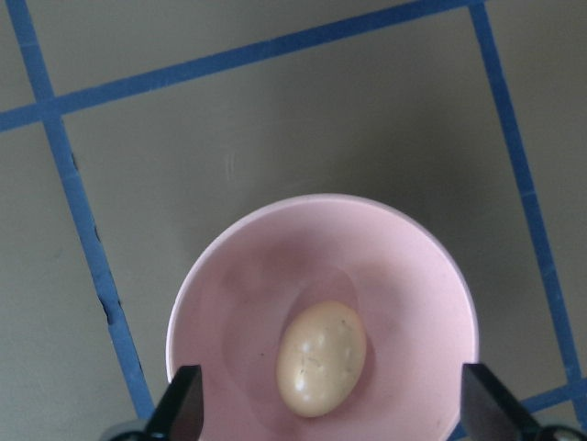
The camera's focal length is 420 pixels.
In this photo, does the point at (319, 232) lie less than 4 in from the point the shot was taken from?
no
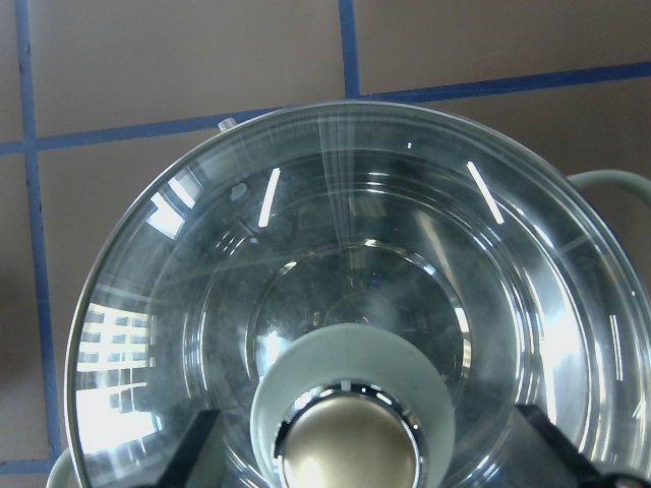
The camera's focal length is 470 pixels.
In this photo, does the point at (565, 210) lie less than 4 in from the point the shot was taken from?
no
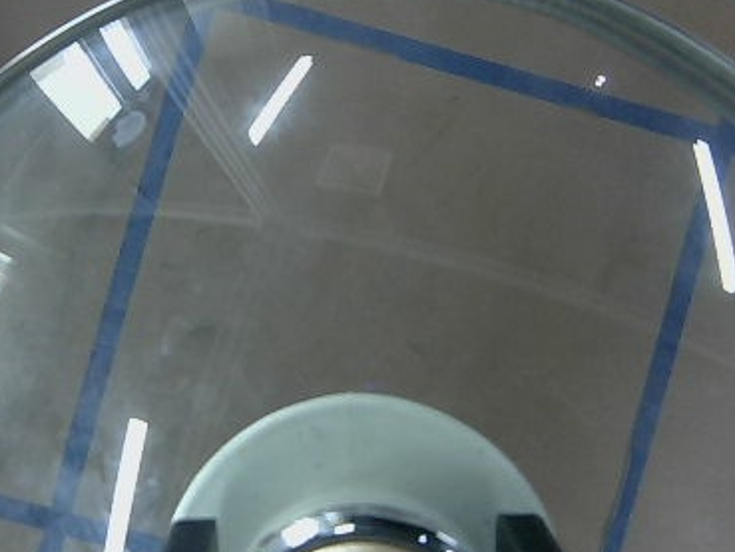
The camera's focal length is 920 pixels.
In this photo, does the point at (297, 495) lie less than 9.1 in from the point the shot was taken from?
yes
